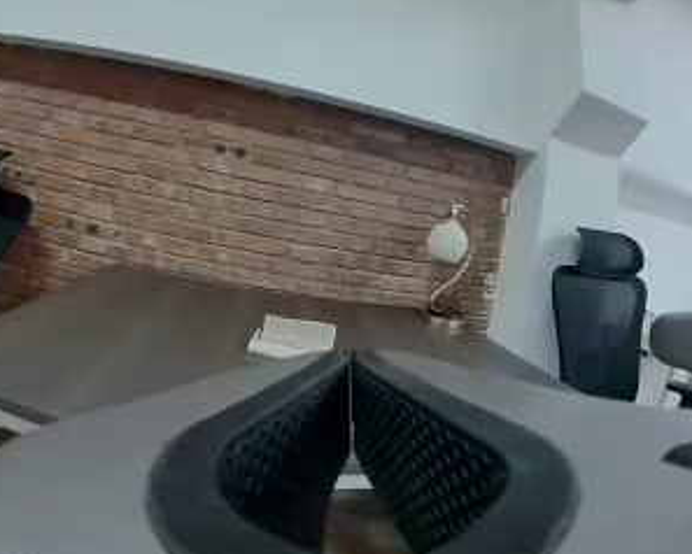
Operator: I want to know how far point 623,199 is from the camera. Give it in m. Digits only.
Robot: 1.459
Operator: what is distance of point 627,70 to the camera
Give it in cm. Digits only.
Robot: 98.0
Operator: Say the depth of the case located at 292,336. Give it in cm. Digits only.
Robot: 78.8
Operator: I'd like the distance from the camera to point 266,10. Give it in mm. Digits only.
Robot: 885
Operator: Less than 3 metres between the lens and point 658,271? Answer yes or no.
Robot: yes
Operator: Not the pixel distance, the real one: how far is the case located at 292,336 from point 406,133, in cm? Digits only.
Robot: 84.4
